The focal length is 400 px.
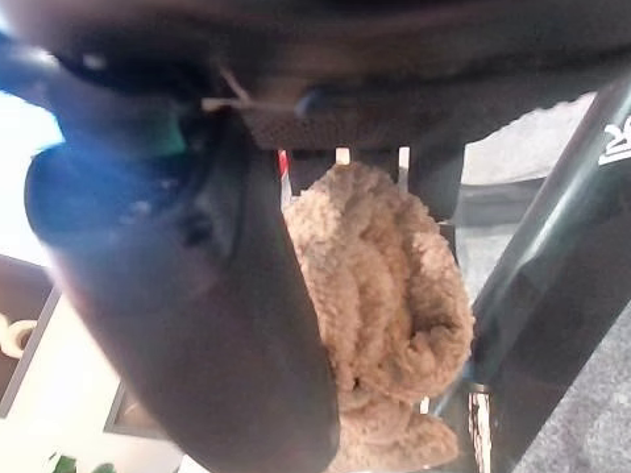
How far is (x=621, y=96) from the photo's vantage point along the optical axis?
215mm

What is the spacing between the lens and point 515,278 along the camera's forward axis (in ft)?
0.795

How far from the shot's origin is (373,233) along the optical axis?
9.6cm

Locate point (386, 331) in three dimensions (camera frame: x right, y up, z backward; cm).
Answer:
(1.7, -2.2, -9.0)

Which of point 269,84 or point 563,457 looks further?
point 563,457

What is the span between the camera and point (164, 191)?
0.178ft

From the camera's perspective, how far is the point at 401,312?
0.302 feet

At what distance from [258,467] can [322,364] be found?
0.029 meters

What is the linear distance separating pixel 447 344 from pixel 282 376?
0.038 metres

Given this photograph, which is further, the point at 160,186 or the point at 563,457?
the point at 563,457

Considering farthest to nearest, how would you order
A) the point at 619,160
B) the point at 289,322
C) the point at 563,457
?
the point at 563,457 → the point at 619,160 → the point at 289,322

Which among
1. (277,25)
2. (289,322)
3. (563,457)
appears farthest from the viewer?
(563,457)

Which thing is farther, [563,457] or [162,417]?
[563,457]

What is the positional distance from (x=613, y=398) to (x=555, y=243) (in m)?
0.382

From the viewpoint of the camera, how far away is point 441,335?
88mm

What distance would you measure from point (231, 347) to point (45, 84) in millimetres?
45

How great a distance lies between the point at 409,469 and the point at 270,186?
8.0 cm

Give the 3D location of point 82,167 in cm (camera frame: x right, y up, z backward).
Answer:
(-2.9, 0.8, -5.1)

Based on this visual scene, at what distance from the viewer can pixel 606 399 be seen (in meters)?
0.469

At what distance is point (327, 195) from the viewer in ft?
0.321

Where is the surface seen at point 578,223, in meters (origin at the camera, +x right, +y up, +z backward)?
(0.149, 0.008, -0.217)

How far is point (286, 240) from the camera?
0.073m
